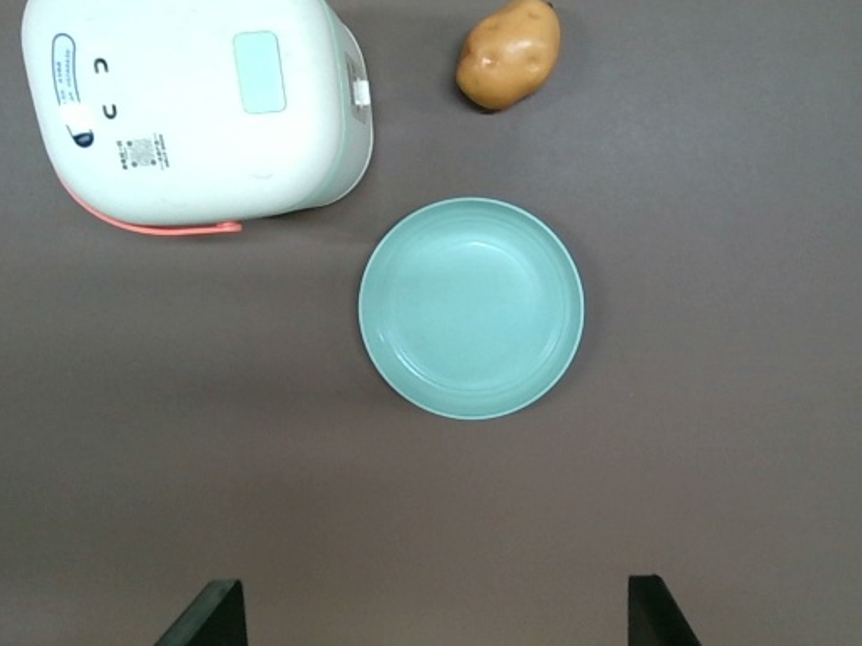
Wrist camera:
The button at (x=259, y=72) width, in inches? 1.0 in
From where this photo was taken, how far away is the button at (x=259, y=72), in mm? 374 mm
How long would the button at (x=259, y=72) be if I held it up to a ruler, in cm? 4.4 cm
